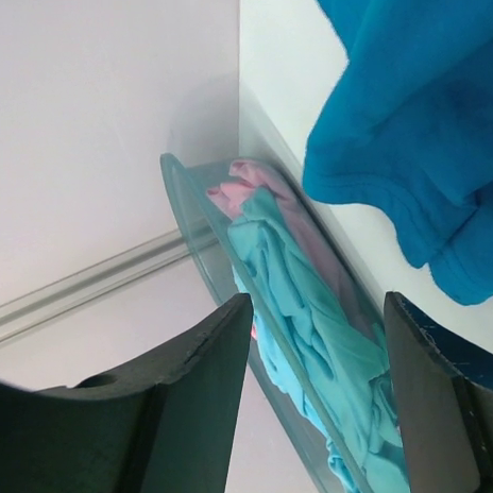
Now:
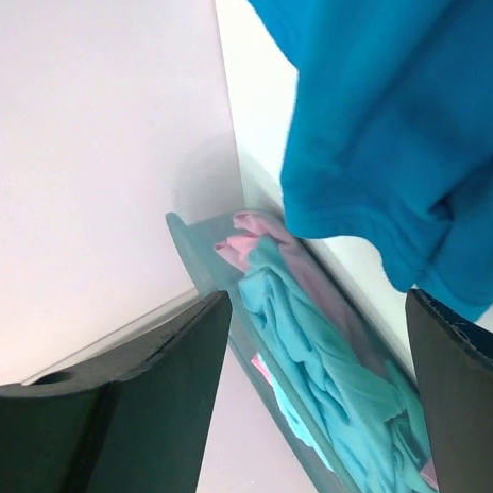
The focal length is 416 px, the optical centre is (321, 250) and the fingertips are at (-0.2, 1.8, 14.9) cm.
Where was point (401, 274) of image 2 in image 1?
[416, 250]
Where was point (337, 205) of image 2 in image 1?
[359, 174]
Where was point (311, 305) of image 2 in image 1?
[307, 263]
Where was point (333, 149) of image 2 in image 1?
[372, 121]
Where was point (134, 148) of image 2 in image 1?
[132, 80]
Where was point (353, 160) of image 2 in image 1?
[383, 133]
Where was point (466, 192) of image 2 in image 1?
out of view
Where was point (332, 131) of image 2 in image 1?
[382, 107]
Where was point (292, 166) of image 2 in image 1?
[325, 131]
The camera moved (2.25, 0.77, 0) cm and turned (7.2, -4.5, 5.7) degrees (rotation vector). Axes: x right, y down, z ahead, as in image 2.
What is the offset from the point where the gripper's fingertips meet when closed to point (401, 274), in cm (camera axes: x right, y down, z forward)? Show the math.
In image 1: (416, 250)
Lens distortion: small
With the camera's turn undone = (416, 250) rotated by (-7.2, 4.5, -5.7) degrees = (454, 292)
Shift in x = 454 - 401 = 53 px
Pixels from centre = 454 - 321 = 133 px
Depth = (focal length * move right - pixels from centre * move ahead) / shift = (416 * 2.25 - 133 * 0) / 53 = (936 - 0) / 53 = 936 / 53 = 17.7 cm
Right of the camera = (x - centre x) * depth / focal length = (401 - 321) * 17.7 / 416 = 3.4 cm
Down from the camera = (y - centre y) * depth / focal length = (274 - 250) * 17.7 / 416 = 1.0 cm
Offset = (right, down, depth) - fingertips = (3.4, 1.0, 17.7) - (-0.2, 1.8, 14.9) = (3.6, -0.8, 2.8) cm
Between the fingers? no
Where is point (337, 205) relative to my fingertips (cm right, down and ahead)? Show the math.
In image 1: (359, 174)
Lens distortion: small
With the camera's turn undone = (359, 174) rotated by (-7.2, 4.5, -5.7) degrees = (386, 222)
Shift in x = 386 - 337 = 49 px
Pixels from centre = 386 - 321 = 65 px
Depth = (focal length * move right - pixels from centre * move ahead) / shift = (416 * 2.25 - 65 * 0) / 49 = (936 - 0) / 49 = 936 / 49 = 19.1 cm
Right of the camera = (x - centre x) * depth / focal length = (337 - 321) * 19.1 / 416 = 0.7 cm
Down from the camera = (y - centre y) * depth / focal length = (205 - 250) * 19.1 / 416 = -2.1 cm
Offset = (right, down, depth) - fingertips = (0.7, -2.1, 19.1) - (-0.2, 1.8, 14.9) = (0.9, -3.9, 4.2) cm
Between the fingers? no
